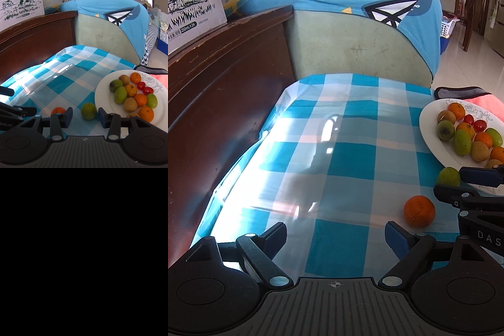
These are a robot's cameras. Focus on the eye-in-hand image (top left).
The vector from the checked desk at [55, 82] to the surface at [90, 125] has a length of 152 mm.
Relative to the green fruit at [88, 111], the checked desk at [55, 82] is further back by 98 mm.
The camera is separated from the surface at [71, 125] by 167 mm.
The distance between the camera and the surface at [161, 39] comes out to 1071 mm.
